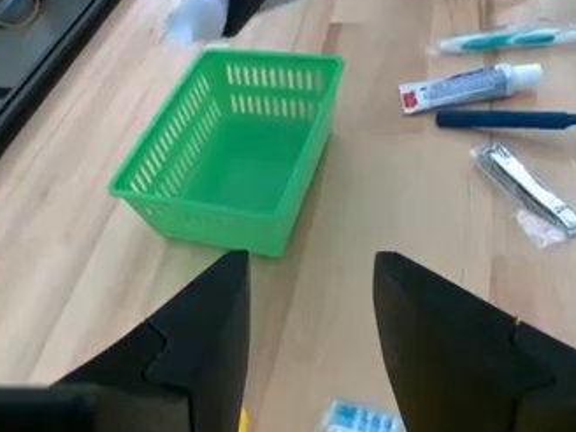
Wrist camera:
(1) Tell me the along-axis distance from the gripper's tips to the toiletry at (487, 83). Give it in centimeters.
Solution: 32.5 centimeters forward.
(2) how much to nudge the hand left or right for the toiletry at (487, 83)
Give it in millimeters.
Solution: 155 millimeters right, approximately.
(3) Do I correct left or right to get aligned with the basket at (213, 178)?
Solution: From what I can see, left.
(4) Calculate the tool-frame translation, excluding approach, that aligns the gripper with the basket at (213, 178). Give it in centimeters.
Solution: Go 4.7 centimeters left and 8.3 centimeters down.
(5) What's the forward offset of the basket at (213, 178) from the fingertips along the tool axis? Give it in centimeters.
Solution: About 29.3 centimeters.
